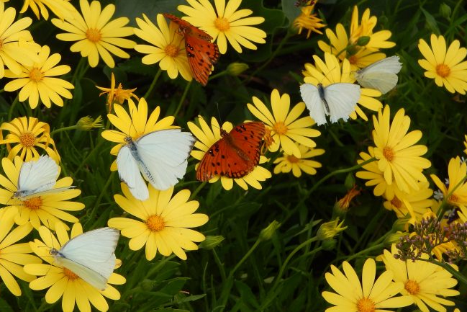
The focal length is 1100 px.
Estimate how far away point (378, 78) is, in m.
0.795
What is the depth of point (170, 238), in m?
0.647
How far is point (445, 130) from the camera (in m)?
0.915
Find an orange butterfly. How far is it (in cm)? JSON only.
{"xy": [197, 49], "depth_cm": 73.9}
